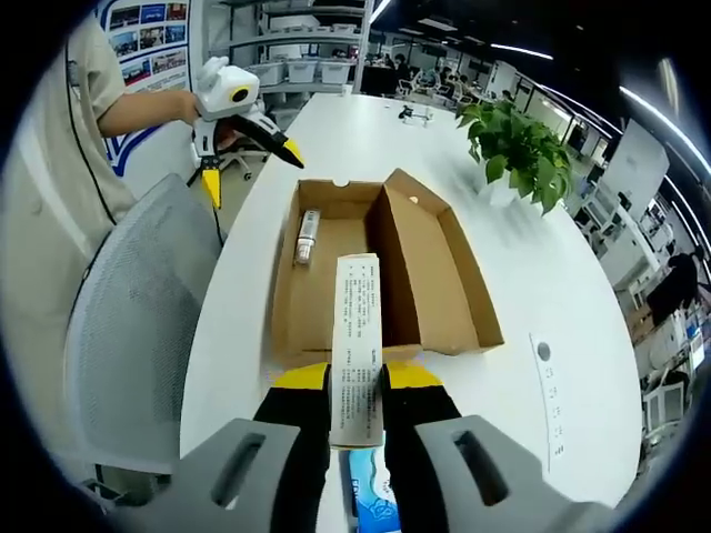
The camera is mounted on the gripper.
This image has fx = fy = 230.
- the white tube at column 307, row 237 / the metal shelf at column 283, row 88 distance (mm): 2173
